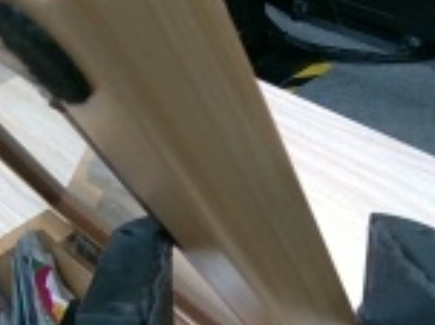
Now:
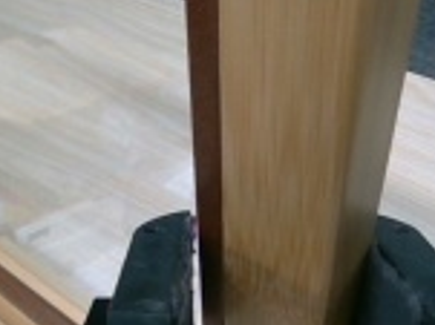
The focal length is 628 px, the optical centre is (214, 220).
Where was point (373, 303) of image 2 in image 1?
on the gripper
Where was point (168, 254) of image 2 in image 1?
on the gripper
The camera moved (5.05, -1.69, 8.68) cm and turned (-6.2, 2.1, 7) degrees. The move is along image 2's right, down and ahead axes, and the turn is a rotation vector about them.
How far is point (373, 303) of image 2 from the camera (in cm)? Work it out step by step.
In image 1: it moves with the camera, so can't triangulate
Estimated depth ≈ 8.5 cm
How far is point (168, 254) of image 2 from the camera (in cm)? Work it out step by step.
In image 1: it moves with the camera, so can't triangulate
Estimated depth ≈ 8.3 cm
